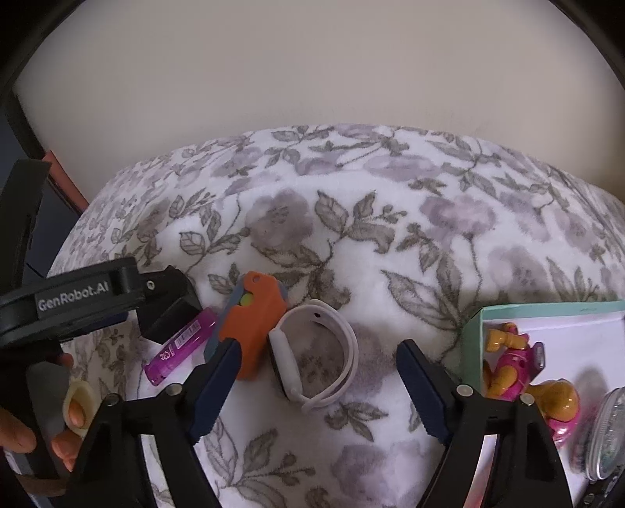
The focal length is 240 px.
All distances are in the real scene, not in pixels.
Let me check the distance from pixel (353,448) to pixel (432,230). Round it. Approximately 16 centimetres.
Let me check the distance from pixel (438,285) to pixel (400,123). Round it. Approximately 24 centimetres.
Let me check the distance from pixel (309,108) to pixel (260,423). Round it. Approximately 37 centimetres.
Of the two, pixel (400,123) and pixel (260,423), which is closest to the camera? Pixel (260,423).
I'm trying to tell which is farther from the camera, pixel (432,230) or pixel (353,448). Pixel (432,230).
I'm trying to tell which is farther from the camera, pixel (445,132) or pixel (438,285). Pixel (445,132).
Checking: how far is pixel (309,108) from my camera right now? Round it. Approximately 28 centimetres.
